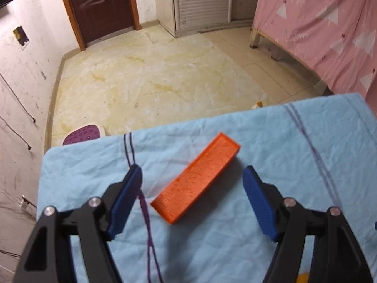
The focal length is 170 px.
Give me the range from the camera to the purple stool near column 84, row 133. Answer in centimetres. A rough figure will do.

The z-distance from the camera to the purple stool near column 84, row 133 is 103 cm.

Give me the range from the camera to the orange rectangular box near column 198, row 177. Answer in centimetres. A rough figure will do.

The z-distance from the camera to the orange rectangular box near column 198, row 177 is 13 cm.

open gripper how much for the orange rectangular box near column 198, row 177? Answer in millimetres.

The estimated width of the orange rectangular box near column 198, row 177 is 24 mm.

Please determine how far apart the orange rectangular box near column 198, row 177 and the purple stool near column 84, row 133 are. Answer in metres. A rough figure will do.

The 3D distance between the orange rectangular box near column 198, row 177 and the purple stool near column 84, row 133 comes to 1.18 m.

